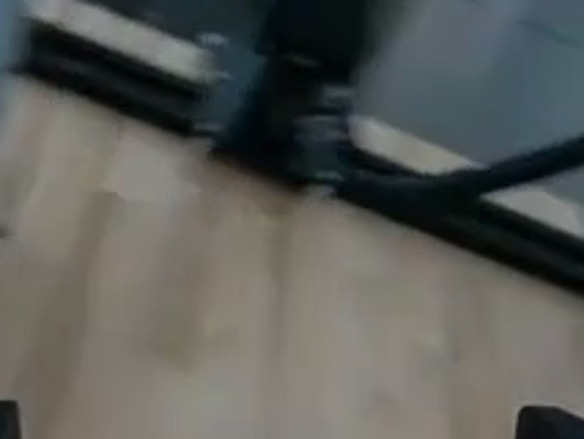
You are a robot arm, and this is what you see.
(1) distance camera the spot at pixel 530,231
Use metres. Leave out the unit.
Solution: 0.834
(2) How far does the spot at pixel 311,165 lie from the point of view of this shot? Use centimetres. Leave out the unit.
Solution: 74.8
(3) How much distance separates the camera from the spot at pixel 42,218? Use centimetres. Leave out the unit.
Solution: 58.0
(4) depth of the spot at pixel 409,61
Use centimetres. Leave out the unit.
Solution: 363.7
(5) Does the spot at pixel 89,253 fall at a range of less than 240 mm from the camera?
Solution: No
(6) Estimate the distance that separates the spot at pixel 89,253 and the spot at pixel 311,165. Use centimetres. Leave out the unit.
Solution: 23.9
